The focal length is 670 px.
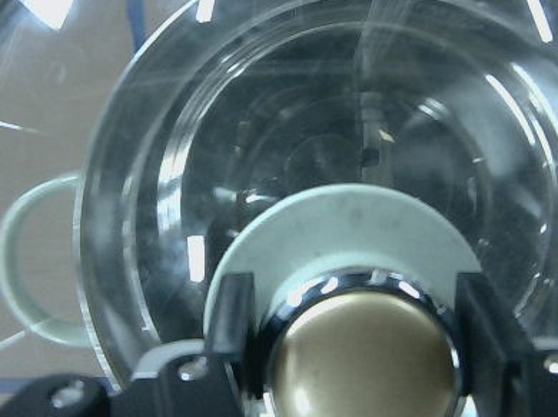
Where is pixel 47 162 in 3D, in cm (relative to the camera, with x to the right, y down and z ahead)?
(-12.8, -2.6, 37.6)

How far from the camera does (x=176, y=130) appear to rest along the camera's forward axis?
0.696 ft

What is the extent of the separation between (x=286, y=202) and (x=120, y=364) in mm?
93

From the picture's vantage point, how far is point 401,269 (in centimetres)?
15.2

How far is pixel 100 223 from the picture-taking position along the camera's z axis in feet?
0.70

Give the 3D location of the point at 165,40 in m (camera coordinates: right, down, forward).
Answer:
(-0.035, -0.051, 0.202)

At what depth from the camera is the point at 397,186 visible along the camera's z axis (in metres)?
0.22

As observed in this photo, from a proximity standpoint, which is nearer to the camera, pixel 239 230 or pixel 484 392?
pixel 484 392

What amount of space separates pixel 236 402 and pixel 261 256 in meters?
0.06

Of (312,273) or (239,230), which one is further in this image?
(239,230)

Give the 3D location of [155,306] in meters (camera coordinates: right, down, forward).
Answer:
(-0.040, 0.031, 0.223)

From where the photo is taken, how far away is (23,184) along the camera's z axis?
376 millimetres

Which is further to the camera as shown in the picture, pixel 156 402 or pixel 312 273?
pixel 312 273

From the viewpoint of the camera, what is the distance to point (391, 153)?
0.712 feet

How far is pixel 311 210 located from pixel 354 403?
0.04 m

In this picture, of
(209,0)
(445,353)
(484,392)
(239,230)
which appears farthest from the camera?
(239,230)

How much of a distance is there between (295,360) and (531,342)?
45mm

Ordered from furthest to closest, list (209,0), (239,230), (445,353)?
1. (239,230)
2. (209,0)
3. (445,353)

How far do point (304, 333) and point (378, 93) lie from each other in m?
0.10

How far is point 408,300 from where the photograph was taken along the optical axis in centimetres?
13.5

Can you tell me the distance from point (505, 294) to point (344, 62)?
0.310 ft

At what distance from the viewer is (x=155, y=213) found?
0.716 ft

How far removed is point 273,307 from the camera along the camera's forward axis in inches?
5.61
